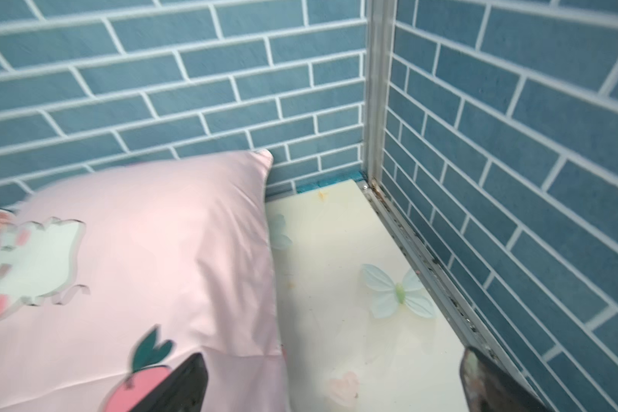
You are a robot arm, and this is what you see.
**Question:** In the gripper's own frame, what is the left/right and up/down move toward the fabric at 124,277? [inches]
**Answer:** left: 8.1 inches; down: 3.3 inches

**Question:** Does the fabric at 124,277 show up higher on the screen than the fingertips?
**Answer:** yes

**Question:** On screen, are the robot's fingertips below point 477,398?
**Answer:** no

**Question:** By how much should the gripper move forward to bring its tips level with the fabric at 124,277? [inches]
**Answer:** 5.6 inches

